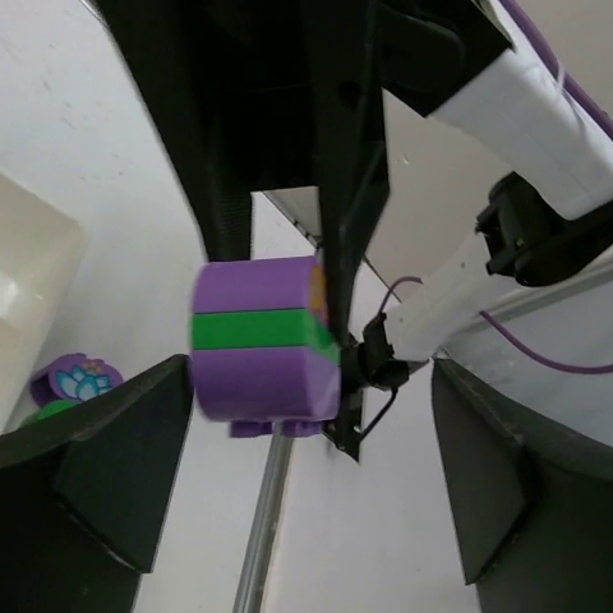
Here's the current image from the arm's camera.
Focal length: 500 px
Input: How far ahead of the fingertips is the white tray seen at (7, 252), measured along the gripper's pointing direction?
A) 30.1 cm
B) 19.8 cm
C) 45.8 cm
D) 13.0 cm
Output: B
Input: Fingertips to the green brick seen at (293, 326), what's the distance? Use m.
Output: 0.024 m
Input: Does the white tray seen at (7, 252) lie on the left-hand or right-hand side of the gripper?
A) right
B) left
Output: B
